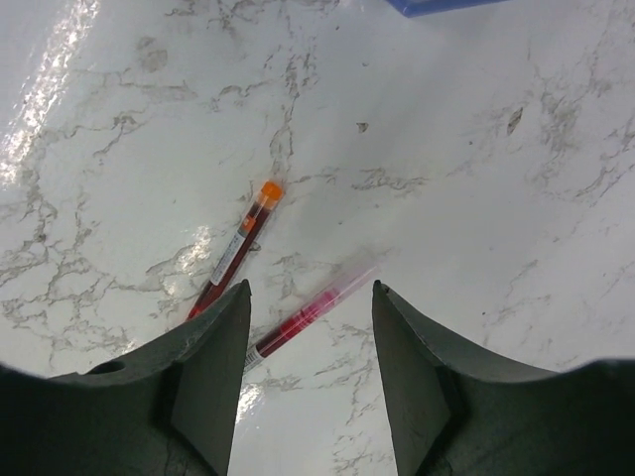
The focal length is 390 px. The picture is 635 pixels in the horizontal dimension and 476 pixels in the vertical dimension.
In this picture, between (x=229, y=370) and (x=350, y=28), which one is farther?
(x=350, y=28)

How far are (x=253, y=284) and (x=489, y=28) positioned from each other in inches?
6.68

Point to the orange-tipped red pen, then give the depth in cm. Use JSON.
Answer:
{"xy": [238, 250], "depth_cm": 19.0}

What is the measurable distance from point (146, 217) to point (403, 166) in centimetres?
12.9

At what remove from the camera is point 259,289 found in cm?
21.1

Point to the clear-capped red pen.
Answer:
(312, 308)

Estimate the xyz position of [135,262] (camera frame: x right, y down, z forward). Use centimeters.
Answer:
(-9.0, 1.2, 19.3)

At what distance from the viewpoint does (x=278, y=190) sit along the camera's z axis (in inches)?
7.30

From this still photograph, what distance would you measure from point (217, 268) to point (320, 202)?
61mm

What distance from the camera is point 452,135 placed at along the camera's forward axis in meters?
0.195

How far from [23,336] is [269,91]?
0.177 m

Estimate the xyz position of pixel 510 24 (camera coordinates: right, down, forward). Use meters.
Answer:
(0.090, -0.100, 0.178)

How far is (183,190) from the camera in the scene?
0.183m

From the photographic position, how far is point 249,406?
0.801 feet

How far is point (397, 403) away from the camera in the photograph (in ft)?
0.338

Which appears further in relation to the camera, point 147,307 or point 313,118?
point 147,307

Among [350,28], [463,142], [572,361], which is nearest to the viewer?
[350,28]

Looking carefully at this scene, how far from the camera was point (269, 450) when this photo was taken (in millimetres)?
264

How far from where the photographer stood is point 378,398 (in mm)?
261
